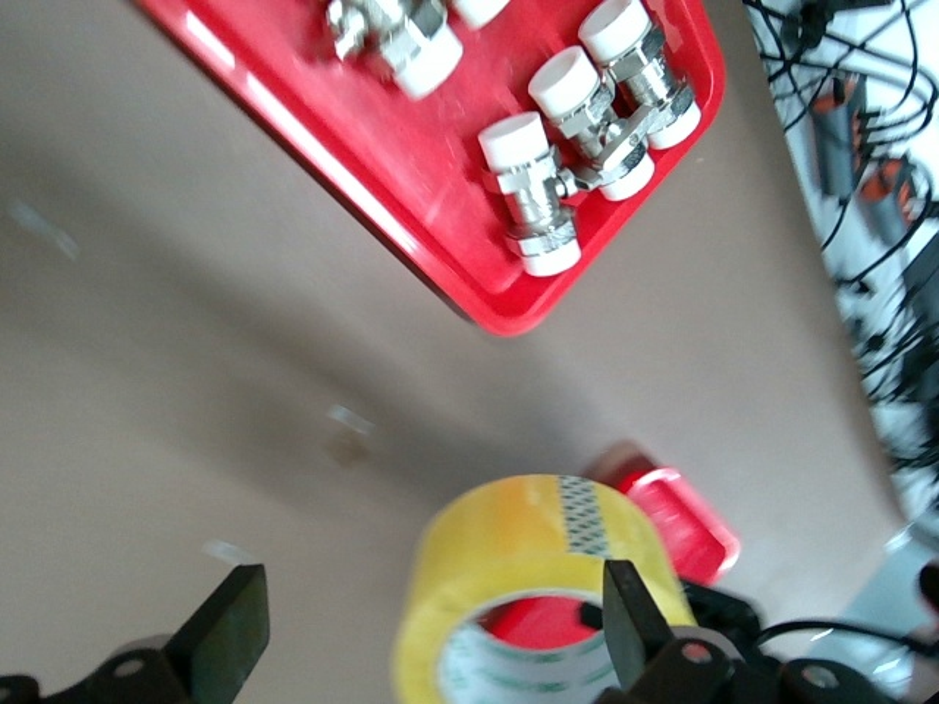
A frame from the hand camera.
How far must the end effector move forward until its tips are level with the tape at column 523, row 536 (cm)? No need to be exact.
5 cm
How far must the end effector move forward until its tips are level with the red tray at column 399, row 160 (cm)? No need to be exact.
21 cm
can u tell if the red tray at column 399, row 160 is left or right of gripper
left
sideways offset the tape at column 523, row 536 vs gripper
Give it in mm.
29 mm to the right
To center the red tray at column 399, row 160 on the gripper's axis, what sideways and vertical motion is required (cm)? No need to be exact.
4 cm to the left, 17 cm up
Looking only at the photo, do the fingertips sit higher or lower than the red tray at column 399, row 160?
lower
